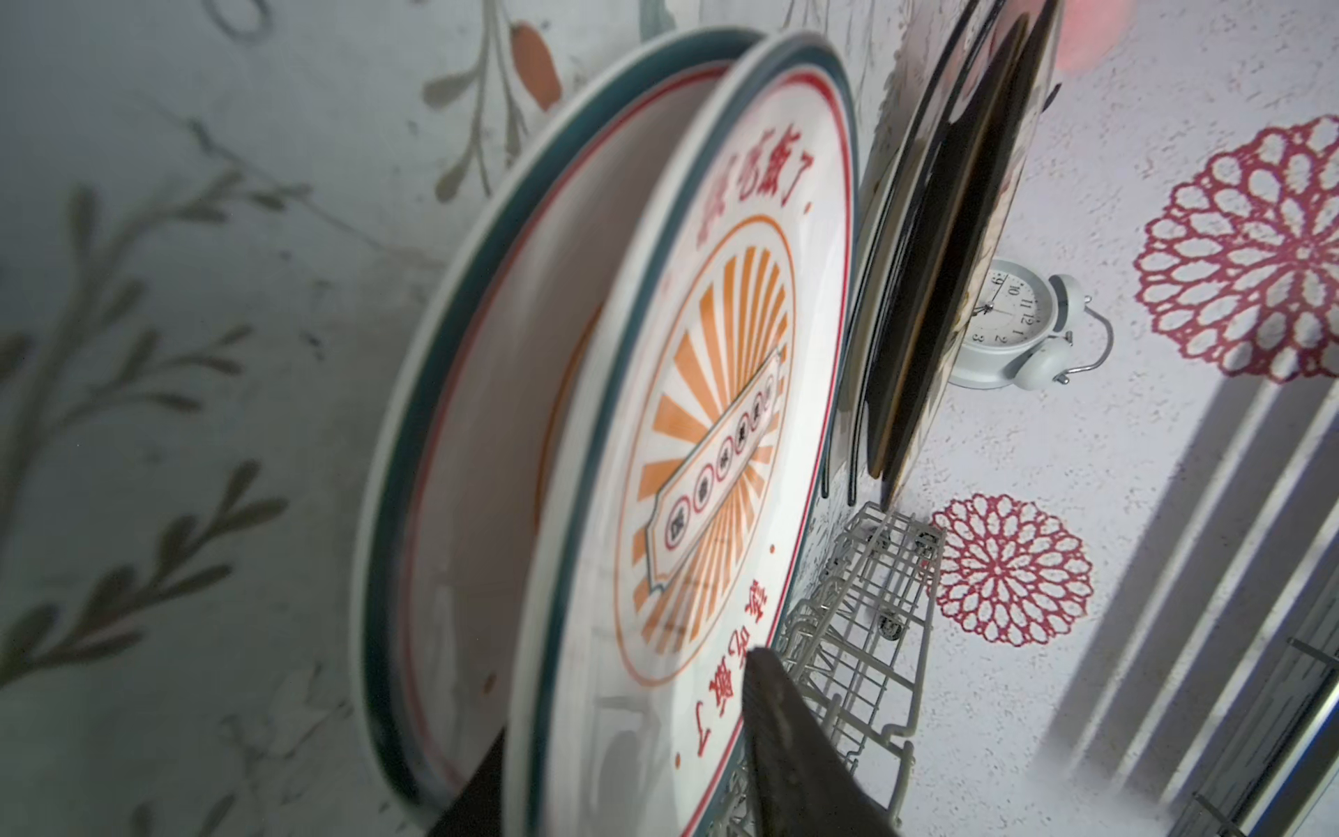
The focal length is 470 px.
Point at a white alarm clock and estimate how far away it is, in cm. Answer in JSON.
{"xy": [1020, 326], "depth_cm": 42.3}
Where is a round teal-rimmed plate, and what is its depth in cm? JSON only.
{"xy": [685, 469], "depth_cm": 11.1}
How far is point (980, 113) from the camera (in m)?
0.189
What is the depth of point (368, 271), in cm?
6.2
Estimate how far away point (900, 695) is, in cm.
63.4
